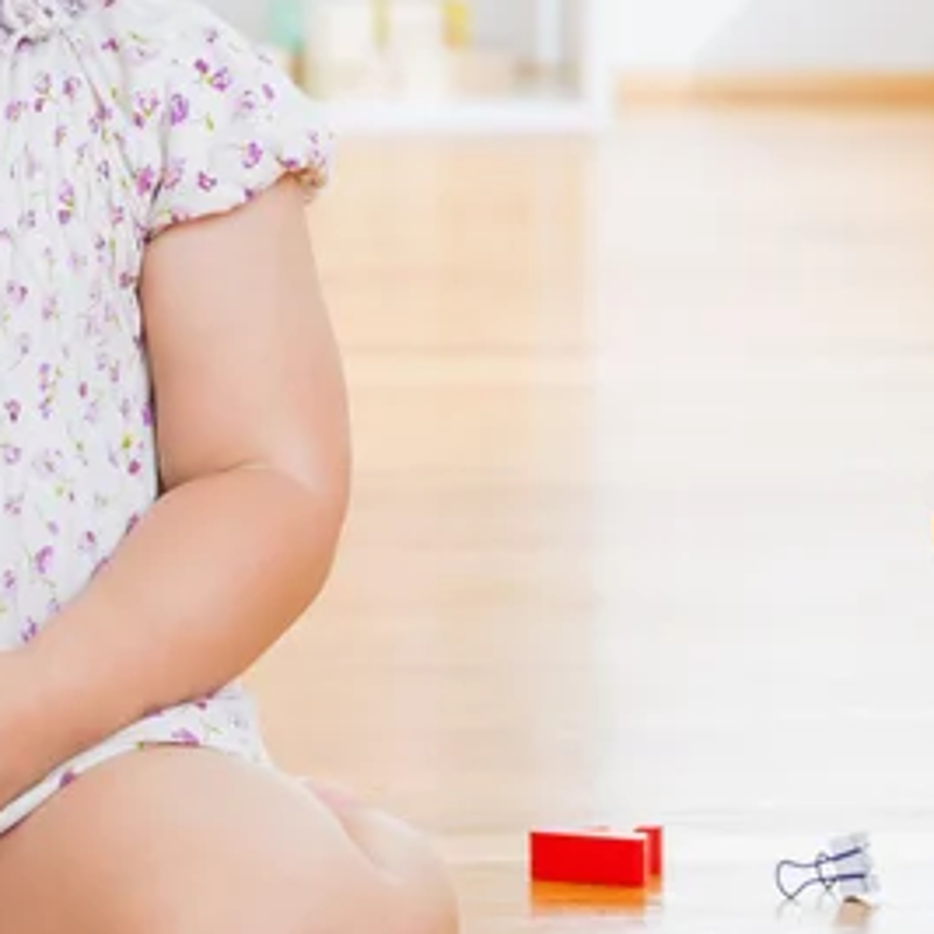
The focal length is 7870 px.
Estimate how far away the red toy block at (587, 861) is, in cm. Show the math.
Edge pixels: (528, 857), (663, 857)
Actual span ≈ 3.9 cm
Span in pixels = 663 − 528 = 135 px
Depth = focal length × actual span / span in pixels = 7870 × 3.9 / 135 = 227.4 cm
